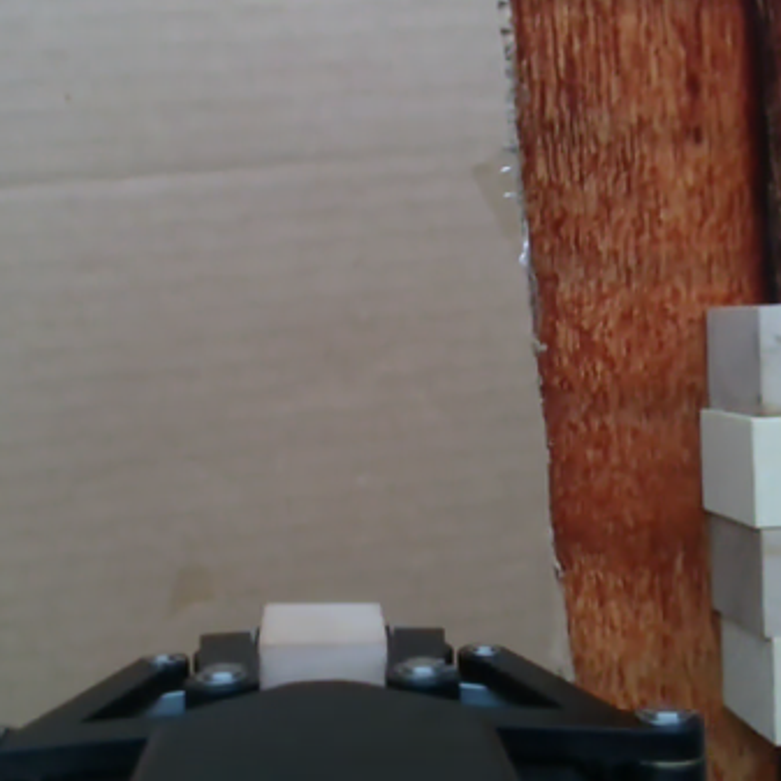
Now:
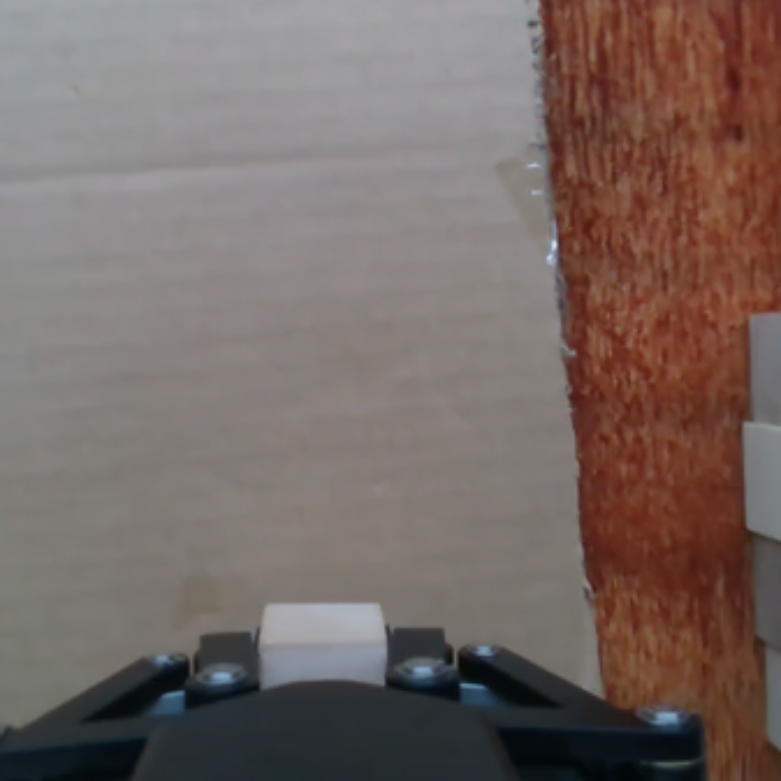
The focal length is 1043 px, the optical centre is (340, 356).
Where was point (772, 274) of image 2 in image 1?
[728, 269]
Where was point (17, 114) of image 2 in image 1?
[7, 121]
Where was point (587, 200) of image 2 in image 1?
[556, 200]
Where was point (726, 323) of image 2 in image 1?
[685, 316]
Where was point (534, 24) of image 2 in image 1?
[506, 32]
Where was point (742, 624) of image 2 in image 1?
[699, 597]
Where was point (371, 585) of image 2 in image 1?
[355, 573]
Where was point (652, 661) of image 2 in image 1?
[617, 634]
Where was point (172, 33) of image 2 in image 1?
[158, 41]
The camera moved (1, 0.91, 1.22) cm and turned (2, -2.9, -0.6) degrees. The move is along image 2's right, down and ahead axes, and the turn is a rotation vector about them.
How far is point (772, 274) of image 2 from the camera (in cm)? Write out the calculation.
In image 1: (728, 269)
Lens distortion: small
With the camera's turn undone = (728, 269) rotated by (-2, 2.9, 0.6) degrees = (789, 309)
Shift in y = 309 - 274 = 35 px
Pixels from centre = 309 - 356 = -47 px
Depth = (focal length × move down - pixels from centre × move ahead) / shift = (1043 × 0.91 - (-47) × 1.22) / 35 = (949.13 - (-57.34)) / 35 = 1006.47 / 35 = 28.8 cm
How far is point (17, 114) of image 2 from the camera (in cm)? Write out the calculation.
In image 1: (7, 121)
Lens distortion: small
With the camera's turn undone = (7, 121) rotated by (-2, 2.9, 0.6) degrees = (69, 159)
Shift in x = 69 - 17 = 52 px
Pixels from centre = 69 - 340 = -271 px
Depth = (focal length × move right - pixels from centre × move ahead) / shift = (1043 × 1 - (-271) × 1.22) / 52 = (1043 - (-330.62)) / 52 = 1373.62 / 52 = 26.4 cm
